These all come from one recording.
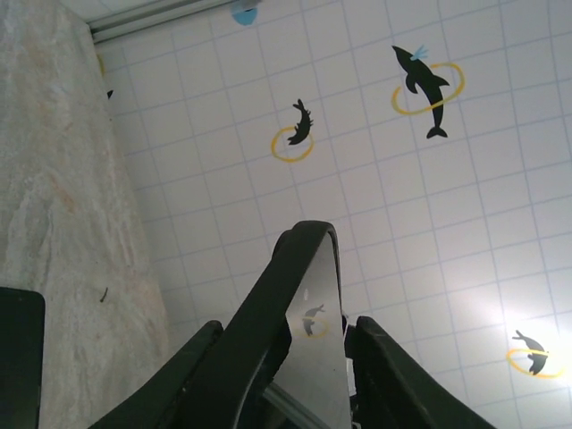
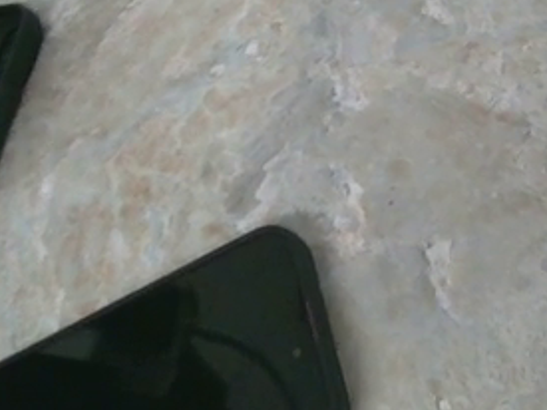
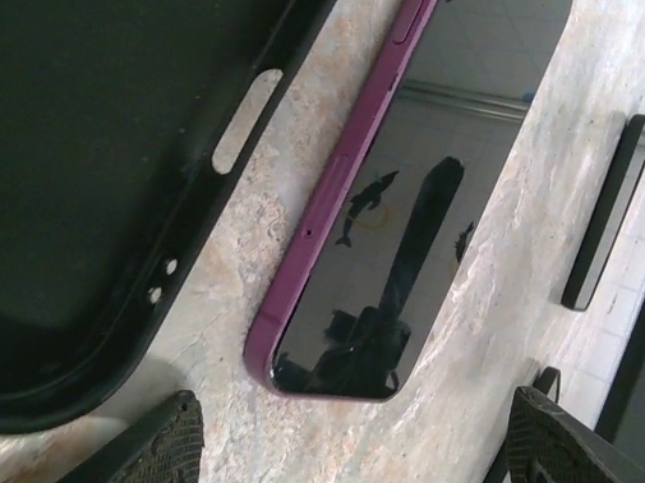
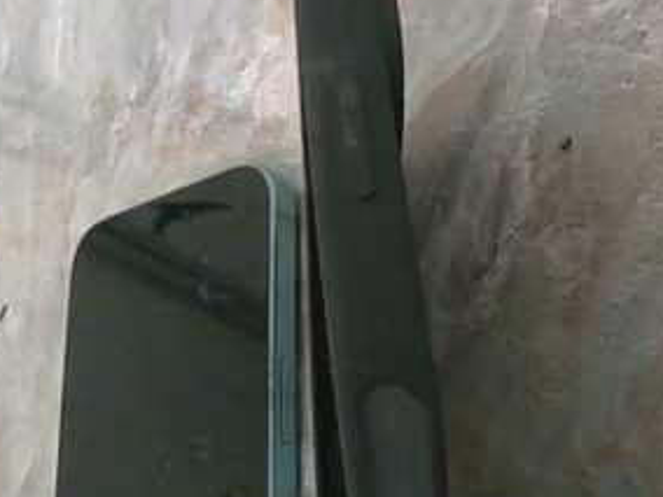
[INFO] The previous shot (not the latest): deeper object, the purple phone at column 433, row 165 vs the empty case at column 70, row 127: the purple phone
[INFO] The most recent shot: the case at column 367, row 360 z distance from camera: 8.5 cm
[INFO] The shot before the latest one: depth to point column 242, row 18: 7.5 cm
